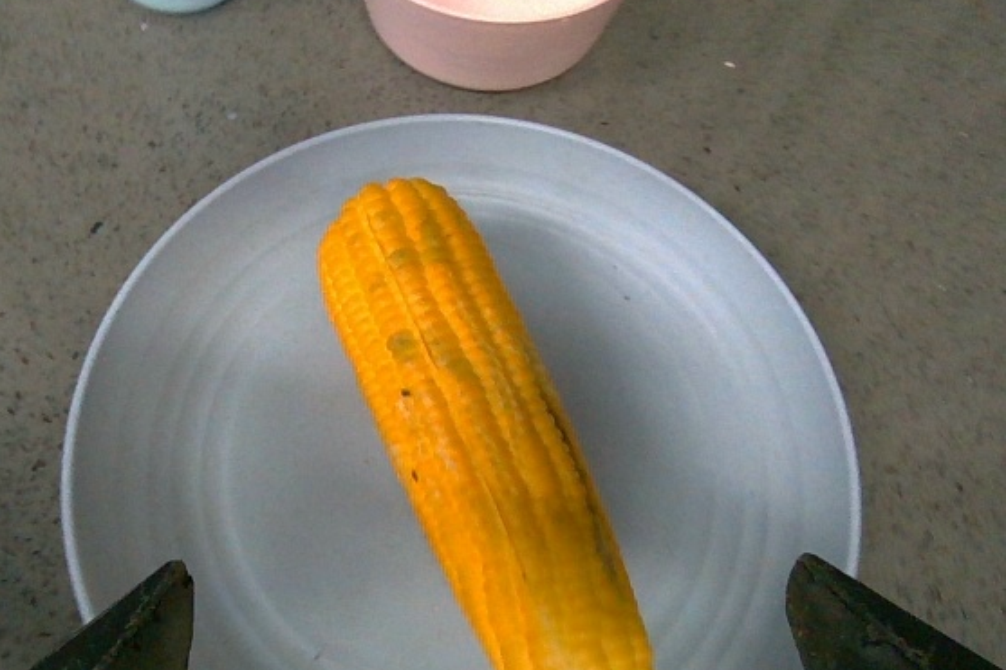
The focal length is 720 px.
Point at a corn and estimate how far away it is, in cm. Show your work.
Position in the image: (472, 437)
Edges: (402, 485), (561, 411)
Apparent span = sqrt((561 - 402)^2 + (485 - 411)^2) = 175 px
Physical span ≈ 4.6 cm
Distance from the camera = focal length * physical span / apparent span = 720 * 4.6 / 175 = 18.9 cm
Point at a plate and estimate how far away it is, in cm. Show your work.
Position in the image: (230, 483)
Edges: (62, 478), (858, 478)
Apparent span = 858 - 62 = 796 px
Physical span ≈ 21.9 cm
Distance from the camera = focal length * physical span / apparent span = 720 * 21.9 / 796 = 19.8 cm
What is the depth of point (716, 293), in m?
0.23
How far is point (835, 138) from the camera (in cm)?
28.5
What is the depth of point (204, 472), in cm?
21.5
